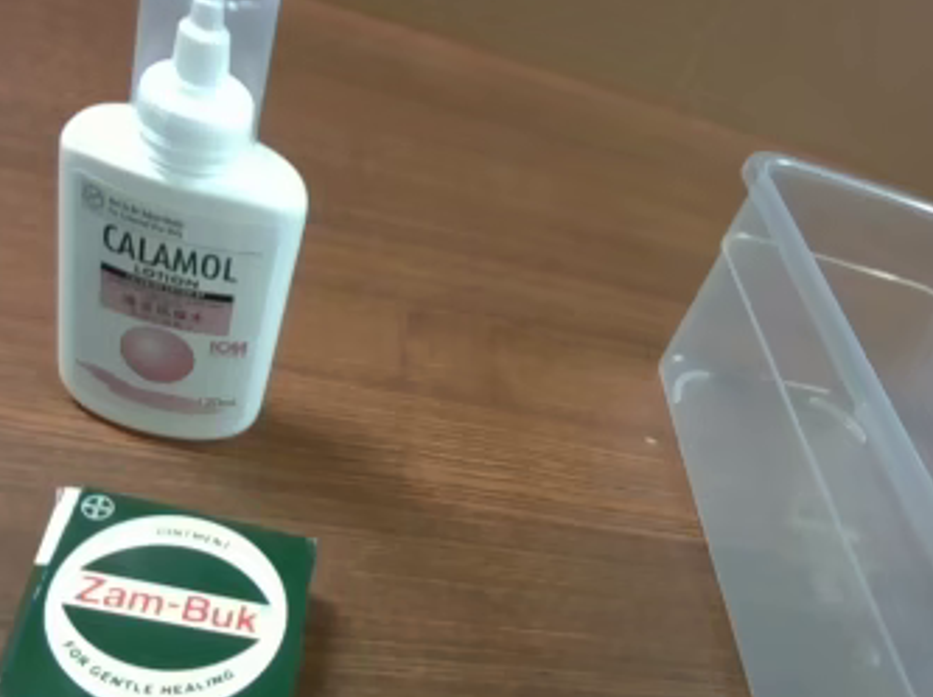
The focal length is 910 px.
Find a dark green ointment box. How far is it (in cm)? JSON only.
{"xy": [144, 681], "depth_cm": 20.5}
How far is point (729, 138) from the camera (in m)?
0.616
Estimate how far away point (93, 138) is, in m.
0.219
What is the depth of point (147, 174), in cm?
21.7
